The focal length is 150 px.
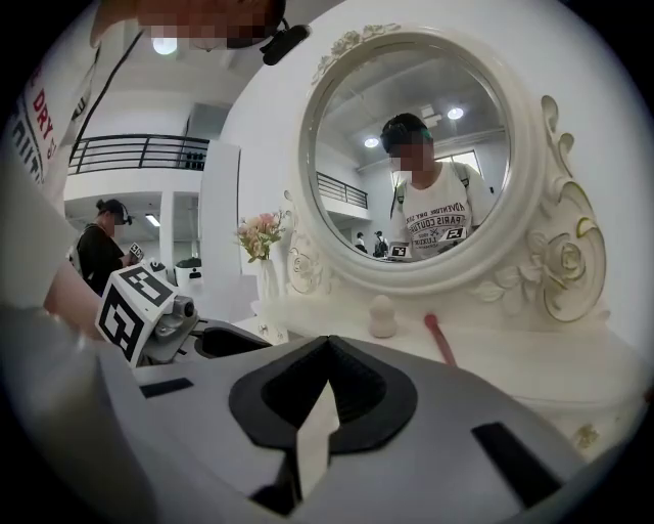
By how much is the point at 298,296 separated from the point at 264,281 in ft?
0.446

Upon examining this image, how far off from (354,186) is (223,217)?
3.349ft

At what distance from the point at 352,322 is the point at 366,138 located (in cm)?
39.3

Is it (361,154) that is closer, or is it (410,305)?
(410,305)

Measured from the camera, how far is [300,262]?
41.6 centimetres

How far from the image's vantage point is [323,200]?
0.388 meters

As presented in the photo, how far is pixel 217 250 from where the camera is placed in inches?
36.25

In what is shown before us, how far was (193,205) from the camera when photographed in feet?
9.419

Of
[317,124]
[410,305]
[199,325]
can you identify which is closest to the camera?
[199,325]

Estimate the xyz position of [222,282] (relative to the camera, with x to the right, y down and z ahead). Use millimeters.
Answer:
(-738, 154, 942)

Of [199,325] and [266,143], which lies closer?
[199,325]

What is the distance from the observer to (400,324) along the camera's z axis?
0.739ft

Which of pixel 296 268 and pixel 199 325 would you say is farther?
pixel 296 268

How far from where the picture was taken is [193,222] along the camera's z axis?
3367mm

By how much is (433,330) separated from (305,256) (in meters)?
0.327

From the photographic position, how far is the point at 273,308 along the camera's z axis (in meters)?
0.397

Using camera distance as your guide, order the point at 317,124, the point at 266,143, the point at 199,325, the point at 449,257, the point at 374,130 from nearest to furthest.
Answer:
the point at 199,325 → the point at 449,257 → the point at 374,130 → the point at 317,124 → the point at 266,143

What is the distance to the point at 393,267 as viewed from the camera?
245 millimetres

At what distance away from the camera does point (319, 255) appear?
379mm

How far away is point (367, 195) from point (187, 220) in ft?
16.253

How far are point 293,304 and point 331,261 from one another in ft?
0.560

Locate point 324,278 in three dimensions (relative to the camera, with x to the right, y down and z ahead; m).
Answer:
(-0.010, 0.044, 0.374)

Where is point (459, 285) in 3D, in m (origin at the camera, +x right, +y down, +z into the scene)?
(0.178, 0.033, 0.173)
